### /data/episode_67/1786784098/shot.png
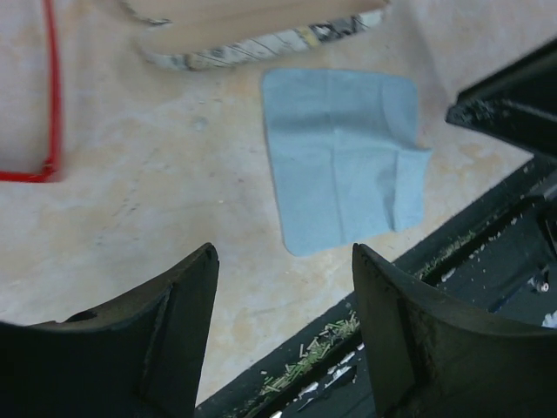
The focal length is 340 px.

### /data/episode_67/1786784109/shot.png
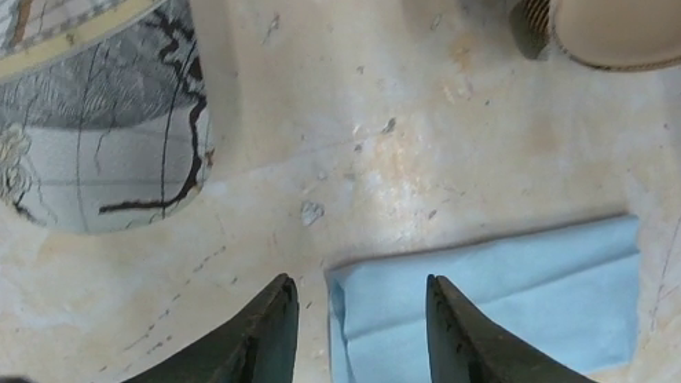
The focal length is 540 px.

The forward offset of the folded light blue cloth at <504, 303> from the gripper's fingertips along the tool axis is 3.5 cm.
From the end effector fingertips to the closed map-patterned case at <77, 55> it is 9.5 cm.
